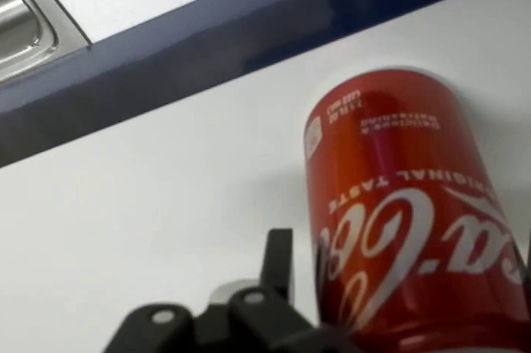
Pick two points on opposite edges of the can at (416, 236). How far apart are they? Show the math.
True size ~ 5.4 cm
Opposite edges: (315, 276), (499, 204)
Size in pixels = sqrt((499 - 315)**2 + (276 - 204)**2) = 198 px
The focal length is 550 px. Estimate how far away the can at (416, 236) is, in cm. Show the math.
Distance = focal length * true size / size in pixels = 550 * 5.4 / 198 = 15.0 cm
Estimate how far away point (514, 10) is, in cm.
16.8
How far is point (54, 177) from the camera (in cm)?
20.5
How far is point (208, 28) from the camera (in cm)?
20.9
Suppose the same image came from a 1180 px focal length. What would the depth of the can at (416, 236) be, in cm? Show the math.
Distance = focal length * true size / size in pixels = 1180 * 5.4 / 198 = 32.2 cm
